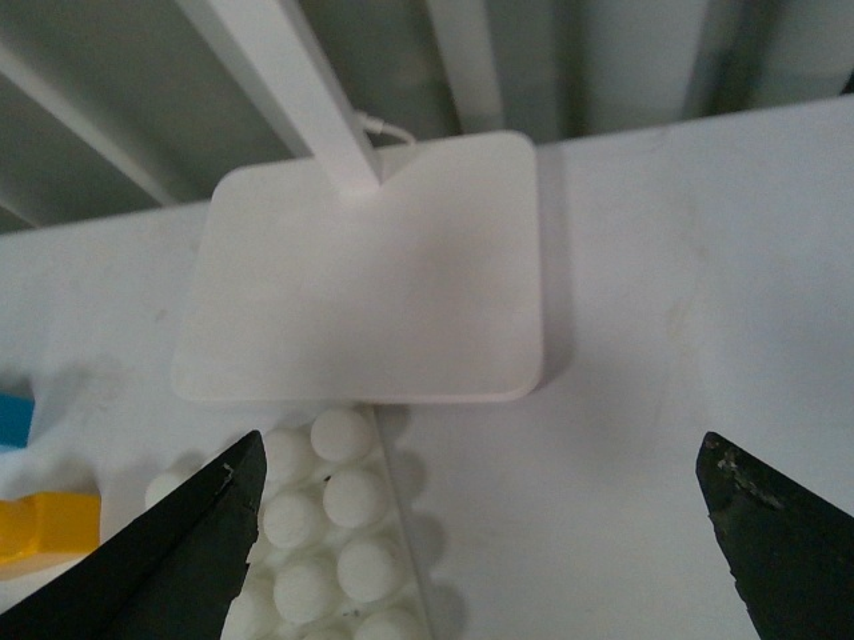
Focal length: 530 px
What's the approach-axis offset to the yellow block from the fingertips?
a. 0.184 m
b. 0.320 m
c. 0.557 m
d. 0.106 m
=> d
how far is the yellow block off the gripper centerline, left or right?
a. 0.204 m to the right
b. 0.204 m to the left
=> b
